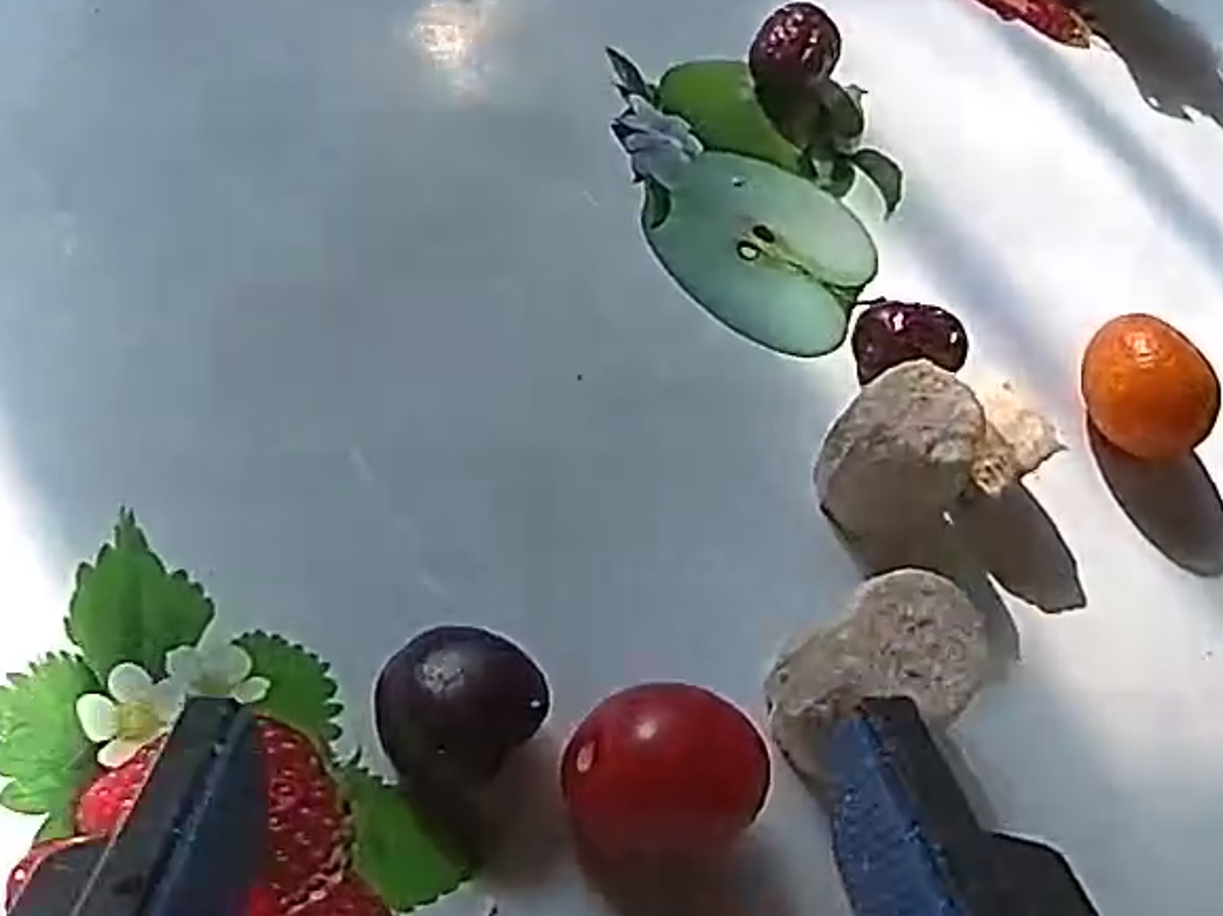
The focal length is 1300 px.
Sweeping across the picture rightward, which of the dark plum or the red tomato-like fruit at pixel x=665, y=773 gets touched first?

the dark plum

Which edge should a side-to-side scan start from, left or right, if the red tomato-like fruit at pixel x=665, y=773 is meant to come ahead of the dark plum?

right

